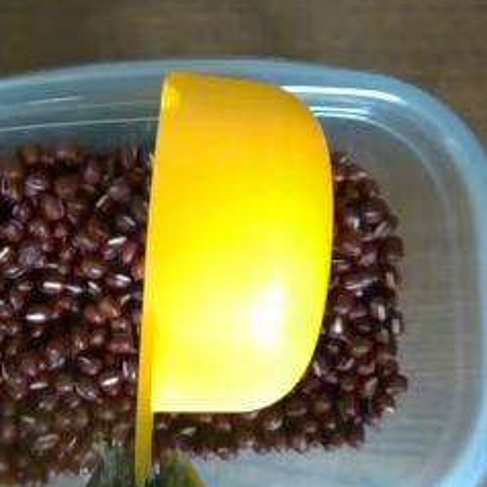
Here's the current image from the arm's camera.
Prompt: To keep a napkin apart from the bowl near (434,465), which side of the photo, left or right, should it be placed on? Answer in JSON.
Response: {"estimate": "left"}

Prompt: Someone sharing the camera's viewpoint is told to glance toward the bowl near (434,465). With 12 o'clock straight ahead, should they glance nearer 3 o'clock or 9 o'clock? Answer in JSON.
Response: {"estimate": "3 o'clock"}

